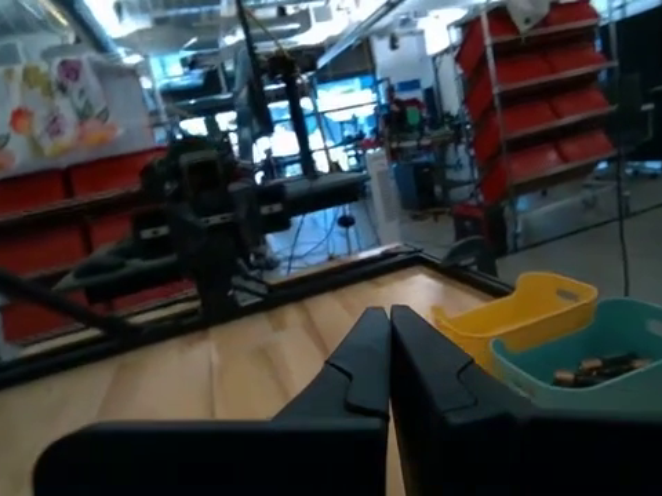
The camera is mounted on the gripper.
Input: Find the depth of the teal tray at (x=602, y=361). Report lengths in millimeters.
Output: around 399 millimeters
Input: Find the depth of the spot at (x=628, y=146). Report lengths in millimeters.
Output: around 3637 millimeters
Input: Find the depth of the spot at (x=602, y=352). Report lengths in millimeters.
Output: around 413 millimeters
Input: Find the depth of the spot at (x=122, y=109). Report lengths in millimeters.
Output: around 2435 millimeters
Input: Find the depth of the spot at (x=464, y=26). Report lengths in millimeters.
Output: around 3282 millimeters
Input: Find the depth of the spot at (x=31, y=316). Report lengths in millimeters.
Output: around 2139 millimeters
